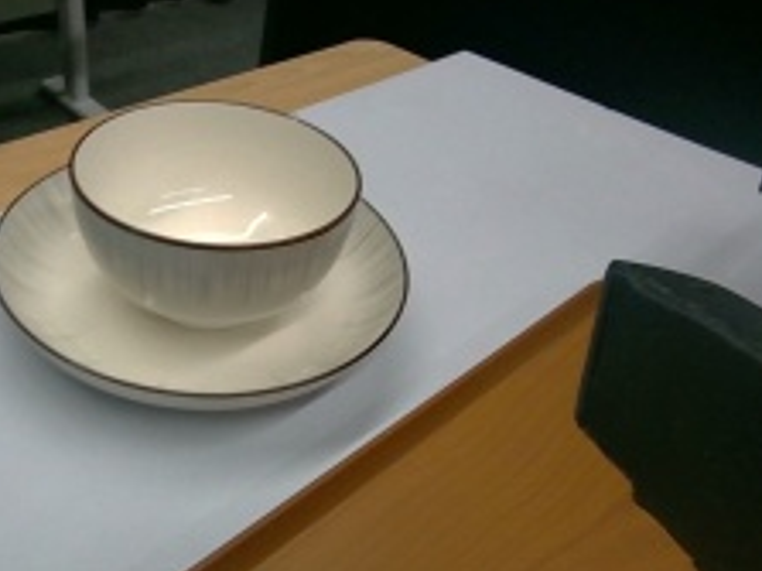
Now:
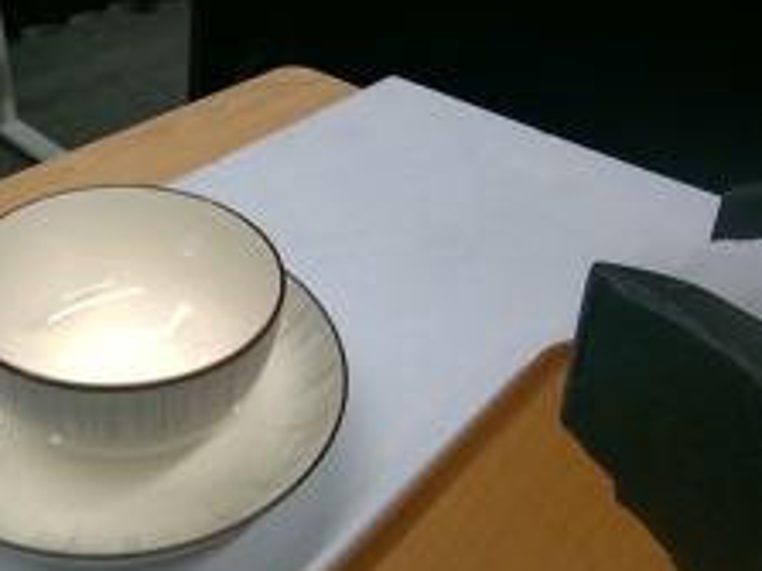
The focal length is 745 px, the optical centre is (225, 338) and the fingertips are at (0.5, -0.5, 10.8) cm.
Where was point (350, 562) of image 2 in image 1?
[398, 432]
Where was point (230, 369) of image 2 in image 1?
[305, 249]
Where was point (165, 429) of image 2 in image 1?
[248, 299]
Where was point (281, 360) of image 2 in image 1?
[349, 269]
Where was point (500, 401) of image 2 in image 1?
[543, 321]
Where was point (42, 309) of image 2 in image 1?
[139, 205]
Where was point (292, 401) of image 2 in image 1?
[354, 304]
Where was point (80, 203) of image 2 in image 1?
[180, 114]
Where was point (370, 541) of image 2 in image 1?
[417, 419]
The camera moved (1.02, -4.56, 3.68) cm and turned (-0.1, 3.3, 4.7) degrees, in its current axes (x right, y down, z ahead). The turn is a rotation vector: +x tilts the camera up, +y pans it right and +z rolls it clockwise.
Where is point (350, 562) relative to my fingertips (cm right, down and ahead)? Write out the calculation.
In image 1: (398, 432)
Lens distortion: small
With the camera's turn undone = (398, 432) rotated by (0.1, -3.3, -4.7) degrees = (360, 417)
Disparity in y = 417 - 562 = -145 px
Pixels from centre = 417 - 338 = 79 px
Depth = (focal length · move down - pixels from centre · move ahead) / disparity = (745 · (-4.56) - 79 · 3.68) / (-145) = (-3397.2 - 290.72) / (-145) = -3687.92 / (-145) = 25.4 cm
Right of the camera = (x - centre x) · depth / focal length = (350 - 225) · 25.4 / 745 = 4.3 cm
Down from the camera = (y - centre y) · depth / focal length = (562 - 338) · 25.4 / 745 = 7.6 cm
From the fingertips = (right, down, depth) - fingertips = (4.3, 7.6, 25.4) - (0.5, -0.5, 10.8) = (3.8, 8.1, 14.6) cm
Between the fingers? no
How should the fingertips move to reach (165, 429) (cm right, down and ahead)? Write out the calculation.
In image 1: (248, 299)
Lens distortion: small
With the camera's turn undone = (248, 299) rotated by (0.1, -3.3, -4.7) degrees = (202, 298)
Disparity in y = 298 - 429 = -131 px
Pixels from centre = 298 - 338 = -40 px
Depth = (focal length · move down - pixels from centre · move ahead) / disparity = (745 · (-4.56) - (-40) · 3.68) / (-131) = (-3397.2 - (-147.2)) / (-131) = -3250 / (-131) = 24.8 cm
Right of the camera = (x - centre x) · depth / focal length = (165 - 225) · 24.8 / 745 = -2.0 cm
Down from the camera = (y - centre y) · depth / focal length = (429 - 338) · 24.8 / 745 = 3.0 cm
From the fingertips = (right, down, depth) - fingertips = (-2.0, 3.0, 24.8) - (0.5, -0.5, 10.8) = (-2.5, 3.5, 14.0) cm
Between the fingers? no
